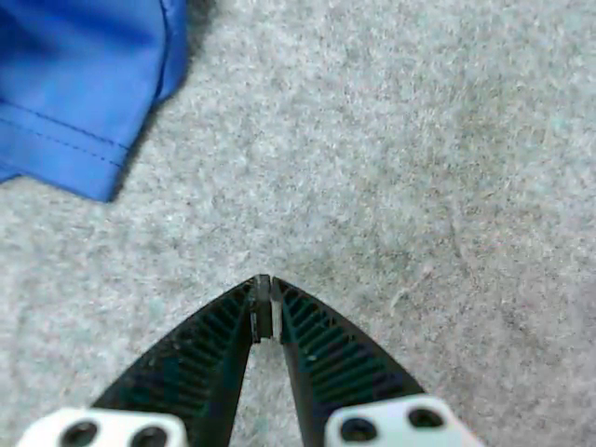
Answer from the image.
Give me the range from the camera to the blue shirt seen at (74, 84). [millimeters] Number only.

130

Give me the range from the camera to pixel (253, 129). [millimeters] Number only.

141

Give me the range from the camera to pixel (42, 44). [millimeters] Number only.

126

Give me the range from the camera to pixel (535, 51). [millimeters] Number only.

150

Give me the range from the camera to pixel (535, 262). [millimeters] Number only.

149

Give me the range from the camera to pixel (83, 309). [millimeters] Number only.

136

